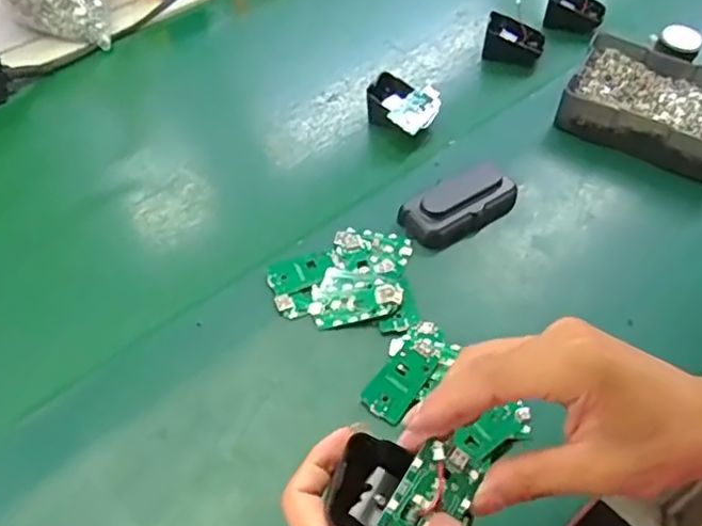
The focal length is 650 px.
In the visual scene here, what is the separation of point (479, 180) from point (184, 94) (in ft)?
1.68

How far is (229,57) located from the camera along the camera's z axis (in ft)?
3.04

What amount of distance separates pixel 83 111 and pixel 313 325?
50.4cm

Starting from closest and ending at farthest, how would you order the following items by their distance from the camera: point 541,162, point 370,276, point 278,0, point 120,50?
1. point 370,276
2. point 541,162
3. point 120,50
4. point 278,0

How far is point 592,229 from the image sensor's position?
57.2 centimetres

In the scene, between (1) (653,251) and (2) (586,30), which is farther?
(2) (586,30)

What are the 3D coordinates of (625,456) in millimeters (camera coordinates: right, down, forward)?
(117, 82, 273)

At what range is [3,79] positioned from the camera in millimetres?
685

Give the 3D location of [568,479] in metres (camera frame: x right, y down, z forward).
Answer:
(0.094, 0.094, 0.278)

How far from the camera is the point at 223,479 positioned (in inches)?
16.97

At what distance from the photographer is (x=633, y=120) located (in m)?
0.60

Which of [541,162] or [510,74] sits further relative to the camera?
[510,74]

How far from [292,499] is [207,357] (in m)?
0.22

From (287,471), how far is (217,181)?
1.980 ft

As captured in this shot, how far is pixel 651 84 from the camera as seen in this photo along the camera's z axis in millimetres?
658

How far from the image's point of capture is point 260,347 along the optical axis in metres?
0.50

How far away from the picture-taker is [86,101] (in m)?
0.82

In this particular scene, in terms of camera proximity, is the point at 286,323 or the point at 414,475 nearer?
the point at 414,475

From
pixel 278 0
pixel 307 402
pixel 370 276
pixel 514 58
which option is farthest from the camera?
pixel 278 0

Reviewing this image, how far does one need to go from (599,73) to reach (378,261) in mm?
336

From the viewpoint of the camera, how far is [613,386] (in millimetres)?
263

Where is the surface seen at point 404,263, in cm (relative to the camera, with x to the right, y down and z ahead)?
(4.5, 0.0, 53.9)

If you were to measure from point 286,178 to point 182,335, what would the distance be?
532 millimetres
